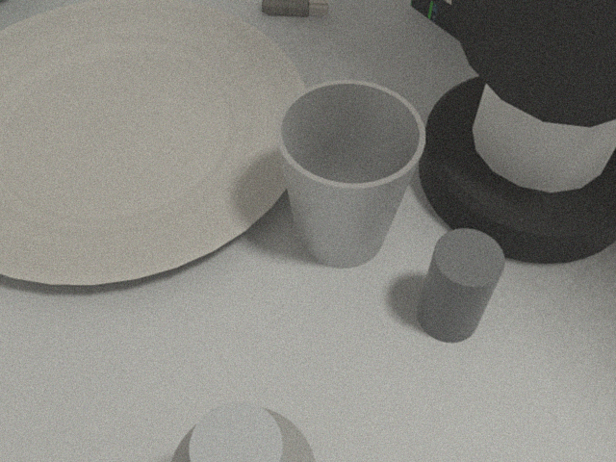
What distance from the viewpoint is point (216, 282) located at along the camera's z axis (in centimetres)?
38.5

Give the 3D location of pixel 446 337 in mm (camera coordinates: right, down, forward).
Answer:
(74, 57, 361)

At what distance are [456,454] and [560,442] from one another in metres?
0.053

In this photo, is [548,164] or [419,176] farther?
[419,176]

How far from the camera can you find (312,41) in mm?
512

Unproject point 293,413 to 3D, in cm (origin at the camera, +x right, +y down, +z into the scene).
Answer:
(-0.8, 9.2, 34.1)

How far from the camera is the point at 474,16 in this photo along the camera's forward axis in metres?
0.313

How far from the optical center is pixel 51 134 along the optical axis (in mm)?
446

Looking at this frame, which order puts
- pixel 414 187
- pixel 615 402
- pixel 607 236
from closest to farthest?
pixel 615 402 < pixel 607 236 < pixel 414 187

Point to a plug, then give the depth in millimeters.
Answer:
(295, 8), 521 millimeters

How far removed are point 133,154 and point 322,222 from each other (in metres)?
0.155

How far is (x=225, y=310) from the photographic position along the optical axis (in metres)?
0.375

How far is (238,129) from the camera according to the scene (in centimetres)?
44.8

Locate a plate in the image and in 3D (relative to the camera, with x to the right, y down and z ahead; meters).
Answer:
(134, 138), at (-0.114, -0.061, 0.445)

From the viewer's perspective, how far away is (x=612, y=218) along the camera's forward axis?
37.4cm

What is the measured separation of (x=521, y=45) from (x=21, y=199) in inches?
11.73

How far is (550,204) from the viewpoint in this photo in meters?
0.378

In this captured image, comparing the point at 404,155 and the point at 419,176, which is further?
the point at 419,176

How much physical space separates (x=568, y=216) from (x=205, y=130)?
233 mm
